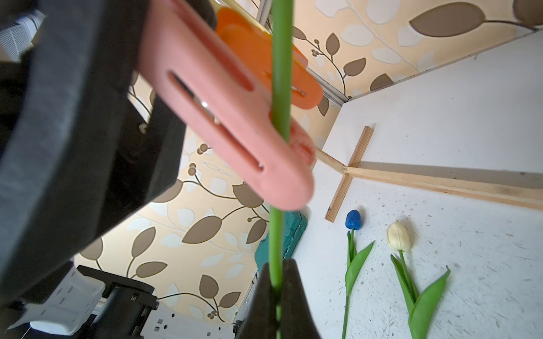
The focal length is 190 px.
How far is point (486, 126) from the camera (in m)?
0.293
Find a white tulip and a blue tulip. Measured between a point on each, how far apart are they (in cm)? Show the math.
White tulip: pixel (398, 241), depth ≈ 31.3 cm
Blue tulip: pixel (353, 223), depth ≈ 41.5 cm
Gap in the image plane ≈ 3.3 cm
Depth gap = 41.5 - 31.3 = 10.2 cm
Straight-line distance = √(gap in the image plane² + depth gap²) = √(3.3² + 10.2²) = 10.7 cm
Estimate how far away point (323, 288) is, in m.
0.452
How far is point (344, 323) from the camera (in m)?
0.365
